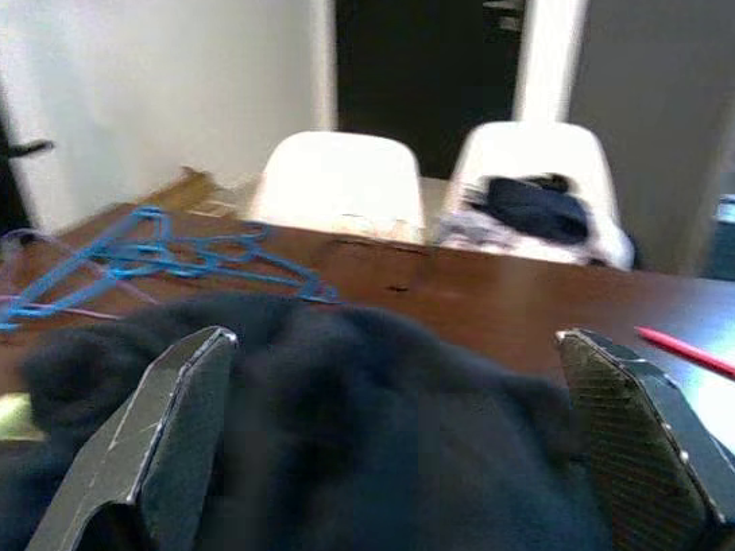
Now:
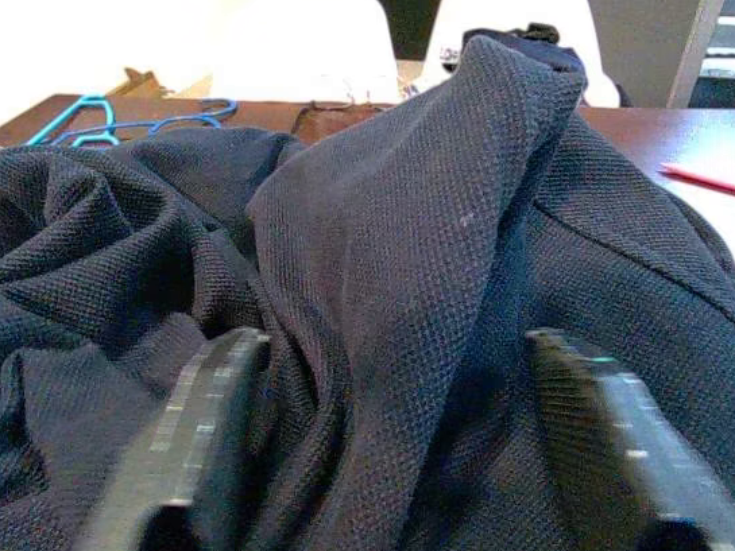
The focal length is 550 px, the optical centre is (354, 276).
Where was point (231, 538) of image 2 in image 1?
on the gripper
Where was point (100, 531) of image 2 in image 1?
on the gripper
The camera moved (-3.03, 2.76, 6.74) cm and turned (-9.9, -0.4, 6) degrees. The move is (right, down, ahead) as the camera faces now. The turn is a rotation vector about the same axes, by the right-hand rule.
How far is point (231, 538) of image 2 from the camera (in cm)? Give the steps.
Match in image 1: it moves with the camera, so can't triangulate
Depth by eye ≈ 7.6 cm
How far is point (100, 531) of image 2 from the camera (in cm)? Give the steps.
Match in image 1: it moves with the camera, so can't triangulate
Depth by eye ≈ 6.1 cm
